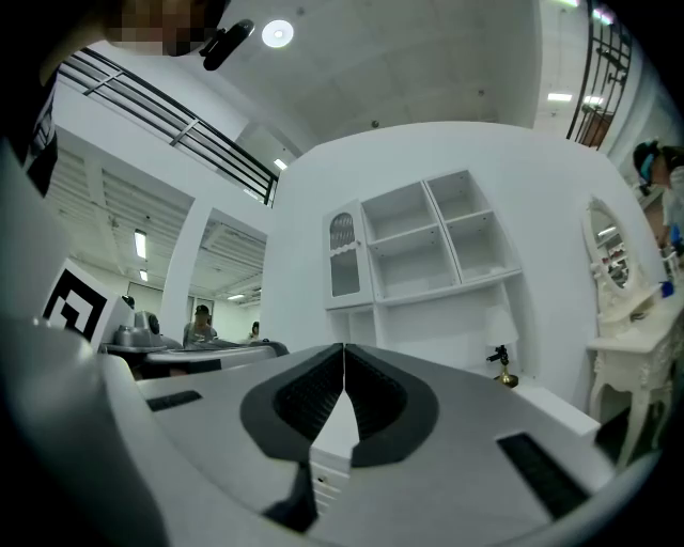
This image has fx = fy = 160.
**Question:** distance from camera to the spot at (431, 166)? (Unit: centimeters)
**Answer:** 103.5 centimeters.

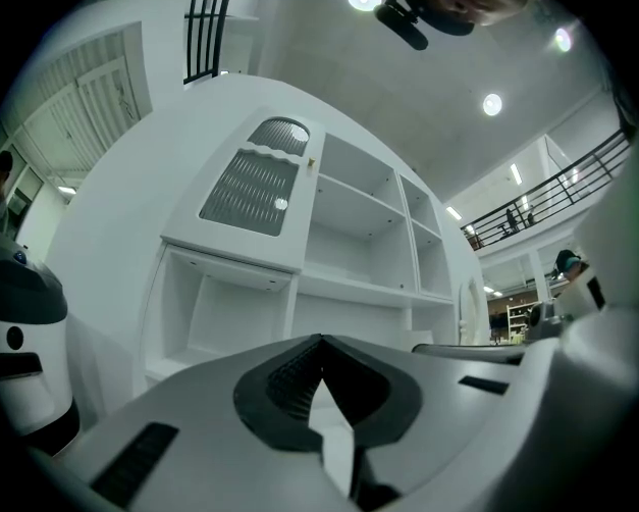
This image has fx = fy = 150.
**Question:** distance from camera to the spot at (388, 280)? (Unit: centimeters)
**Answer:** 56.5 centimeters.

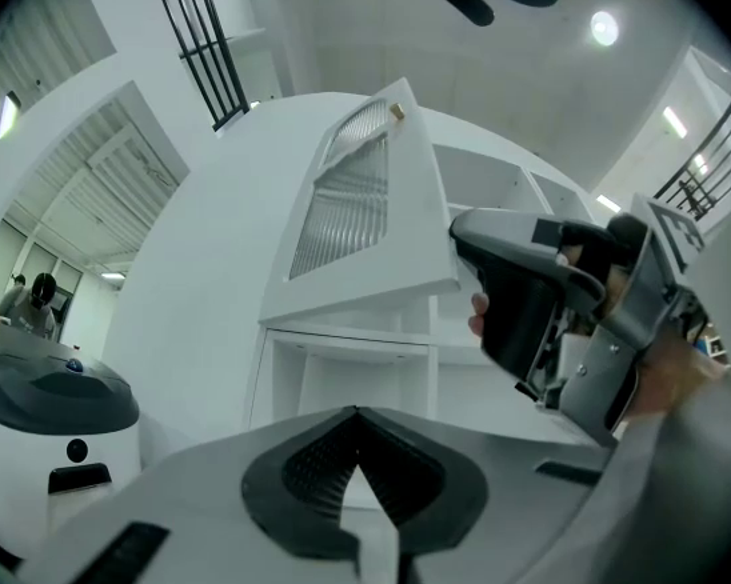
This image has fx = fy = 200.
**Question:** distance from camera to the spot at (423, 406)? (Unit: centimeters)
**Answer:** 29.0 centimeters.

